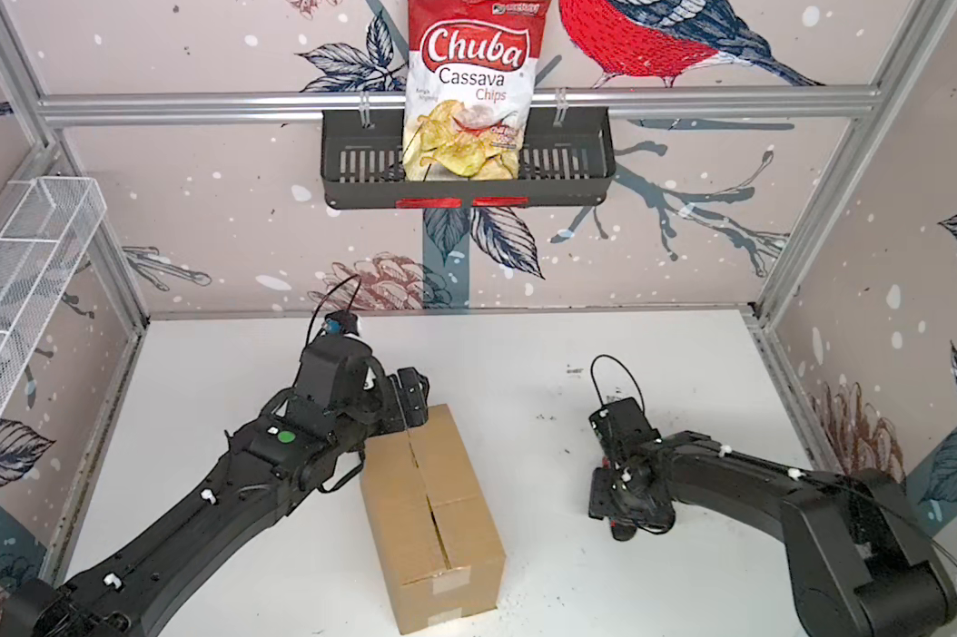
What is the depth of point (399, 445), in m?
0.86
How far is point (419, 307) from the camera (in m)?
1.27
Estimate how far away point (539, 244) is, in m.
1.18
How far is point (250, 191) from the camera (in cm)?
108.6
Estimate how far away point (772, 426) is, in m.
1.08
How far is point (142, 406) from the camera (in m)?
1.13
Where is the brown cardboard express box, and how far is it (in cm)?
(442, 549), 76.3 cm
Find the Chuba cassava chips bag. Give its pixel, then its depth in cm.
(471, 52), 84.4 cm
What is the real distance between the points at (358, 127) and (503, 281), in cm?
44.1
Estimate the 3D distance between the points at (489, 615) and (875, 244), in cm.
77.9
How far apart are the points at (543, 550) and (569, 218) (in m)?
0.57
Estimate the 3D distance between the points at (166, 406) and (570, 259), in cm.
75.4
